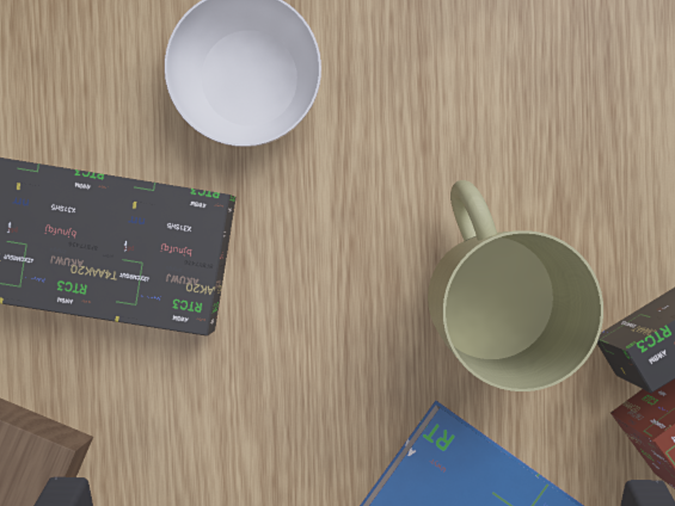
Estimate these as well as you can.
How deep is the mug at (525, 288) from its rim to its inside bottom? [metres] Approx. 0.070 meters
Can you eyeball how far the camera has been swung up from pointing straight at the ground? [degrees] Approx. 1 degree
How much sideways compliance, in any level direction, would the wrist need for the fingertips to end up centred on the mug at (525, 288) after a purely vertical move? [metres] Approx. 0.082 meters
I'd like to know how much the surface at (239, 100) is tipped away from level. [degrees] Approx. 0 degrees
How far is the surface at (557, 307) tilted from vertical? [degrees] Approx. 4 degrees
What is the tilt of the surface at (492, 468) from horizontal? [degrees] Approx. 0 degrees
